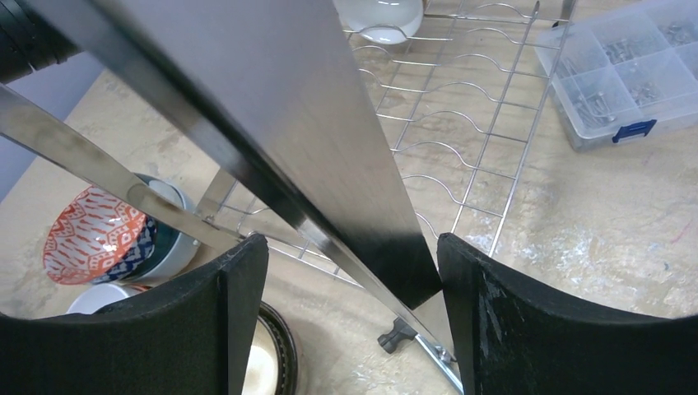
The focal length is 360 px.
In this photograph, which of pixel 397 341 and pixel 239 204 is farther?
pixel 239 204

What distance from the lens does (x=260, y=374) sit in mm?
332

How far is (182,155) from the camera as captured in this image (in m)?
0.52

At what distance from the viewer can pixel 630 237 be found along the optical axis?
307 mm

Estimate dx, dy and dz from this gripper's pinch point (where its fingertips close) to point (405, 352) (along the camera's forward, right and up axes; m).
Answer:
(0.173, 0.046, -0.120)

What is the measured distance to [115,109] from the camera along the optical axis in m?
0.62

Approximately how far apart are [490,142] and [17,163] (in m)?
0.80

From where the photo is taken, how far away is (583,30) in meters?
0.36

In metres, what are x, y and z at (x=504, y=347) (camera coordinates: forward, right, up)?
(0.084, 0.035, -0.034)

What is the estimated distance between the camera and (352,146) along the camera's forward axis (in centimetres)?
8.2

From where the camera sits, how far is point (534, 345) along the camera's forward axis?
70mm

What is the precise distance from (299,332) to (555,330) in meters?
0.33

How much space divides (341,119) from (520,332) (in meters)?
0.06

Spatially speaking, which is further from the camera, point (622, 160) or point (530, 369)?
point (622, 160)

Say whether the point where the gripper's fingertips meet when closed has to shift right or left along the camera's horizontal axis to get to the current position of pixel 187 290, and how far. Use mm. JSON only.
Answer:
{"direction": "left", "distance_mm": 40}

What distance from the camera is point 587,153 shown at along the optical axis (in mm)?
348

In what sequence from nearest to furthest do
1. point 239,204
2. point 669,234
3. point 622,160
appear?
1. point 669,234
2. point 622,160
3. point 239,204

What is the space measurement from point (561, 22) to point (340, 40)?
0.46 metres

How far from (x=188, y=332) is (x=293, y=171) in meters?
0.04

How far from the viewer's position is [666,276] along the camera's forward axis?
11.32 inches

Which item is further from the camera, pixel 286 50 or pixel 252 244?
pixel 252 244

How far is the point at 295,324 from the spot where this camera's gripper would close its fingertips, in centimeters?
24.6

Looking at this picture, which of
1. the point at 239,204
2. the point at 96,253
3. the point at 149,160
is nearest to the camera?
the point at 96,253

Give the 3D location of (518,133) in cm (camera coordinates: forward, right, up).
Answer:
(37.9, 17.4, 7.4)

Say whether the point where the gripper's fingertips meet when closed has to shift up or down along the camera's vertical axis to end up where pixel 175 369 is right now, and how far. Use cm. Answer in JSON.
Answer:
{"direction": "down", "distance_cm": 2.0}

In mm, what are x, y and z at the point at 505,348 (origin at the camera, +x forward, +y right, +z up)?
(83, 35, -34)

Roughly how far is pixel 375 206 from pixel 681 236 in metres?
0.34
